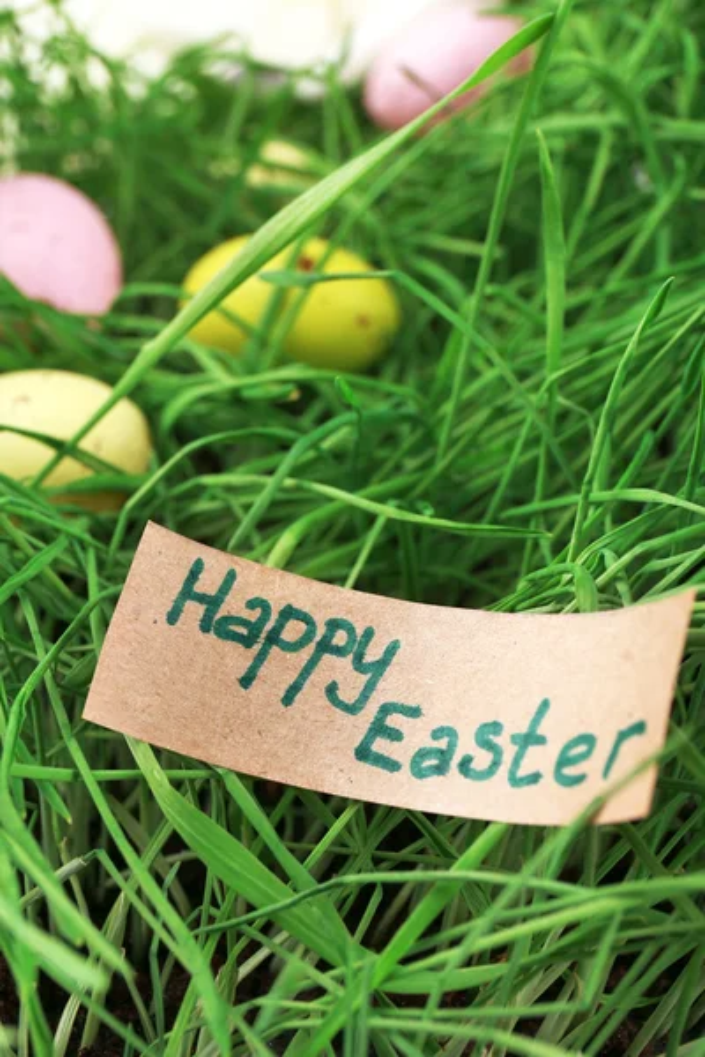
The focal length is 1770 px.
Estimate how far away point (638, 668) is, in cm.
17.4
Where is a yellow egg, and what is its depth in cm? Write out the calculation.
Location: (319, 310)
Endpoints: (184, 288), (399, 323)
Apparent size = √((399 - 184)² + (323 - 288)²) = 218 px
Physical size ≈ 3.5 cm
Distance = focal length × physical size / apparent size = 1770 × 3.5 / 218 = 28.4 cm
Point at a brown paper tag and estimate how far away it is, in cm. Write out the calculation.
Location: (386, 687)
Endpoints: (106, 645), (667, 724)
Apparent size = √((667 - 106)² + (724 - 645)²) = 567 px
Physical size ≈ 6.1 cm
Distance = focal length × physical size / apparent size = 1770 × 6.1 / 567 = 19.0 cm
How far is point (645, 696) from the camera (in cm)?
17.3
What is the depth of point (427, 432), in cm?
23.7
